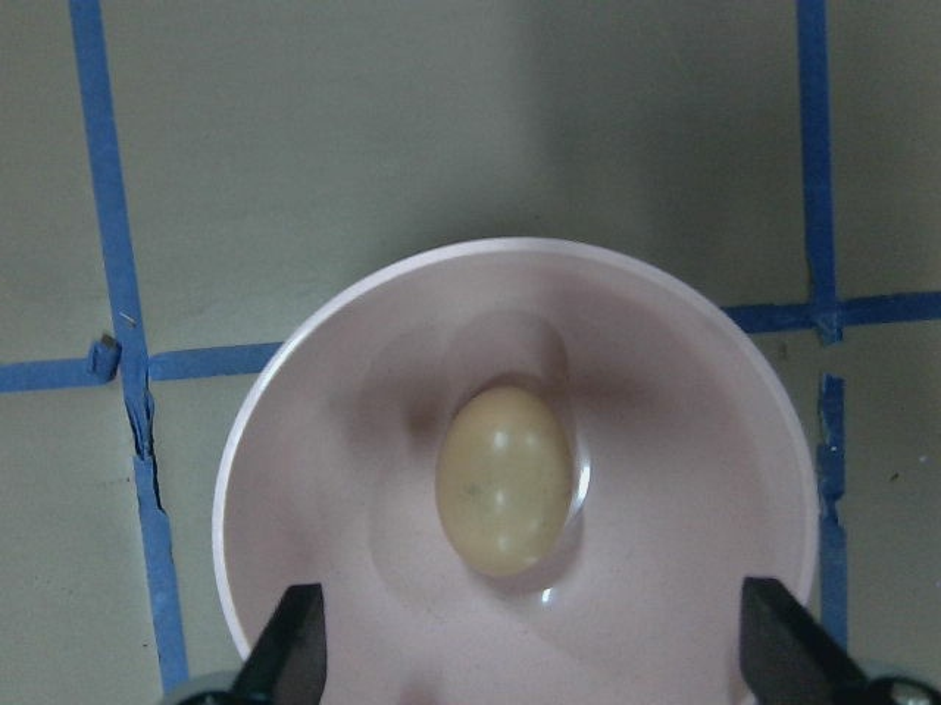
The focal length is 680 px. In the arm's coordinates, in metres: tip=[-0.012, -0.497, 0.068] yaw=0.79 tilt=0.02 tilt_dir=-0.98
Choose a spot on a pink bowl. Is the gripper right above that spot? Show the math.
Pink bowl: pixel (693, 439)
Going straight down, the gripper lands at: (517, 534)
Gap right in the picture ≈ 0.054 m
Gap up in the picture ≈ 0.025 m
Picture right, in the arm's axes = (cos(yaw), sin(yaw)) = (cos(0.79), sin(0.79)) = (0.704, 0.710)
Picture up, in the arm's axes = (-sin(yaw), cos(yaw)) = (-0.710, 0.704)
Move = gap right * picture right + gap up * picture up = 0.054 * (0.704, 0.710) + 0.025 * (-0.710, 0.704) = (0.020, 0.056) m
Goal = tip + move = (-0.012, -0.497) + (0.020, 0.056) = (0.008, -0.441) m
Distance to move = sqrt(0.020^2 + 0.056^2) = 0.059 m
Lined up (within 0.02 m)? 0.059 >= 0.02, so no
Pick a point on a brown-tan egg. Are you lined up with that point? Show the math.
Brown-tan egg: pixel (503, 478)
Going straight down, the gripper lands at: (517, 534)
Gap right in the picture ≈ -0.004 m
Gap up in the picture ≈ 0.017 m
Picture right, in the arm's axes = (cos(yaw), sin(yaw)) = (cos(0.79), sin(0.79)) = (0.704, 0.710)
Picture up, in the arm's axes = (-sin(yaw), cos(yaw)) = (-0.710, 0.704)
Move = gap right * picture right + gap up * picture up = -0.004 * (0.704, 0.710) + 0.017 * (-0.710, 0.704) = (-0.015, 0.009) m
Goal = tip + move = (-0.012, -0.497) + (-0.015, 0.009) = (-0.027, -0.488) m
Distance to move = sqrt((-0.015)^2 + 0.009^2) = 0.017 m
Lined up (within 0.02 m)? 0.017 < 0.02, so yes
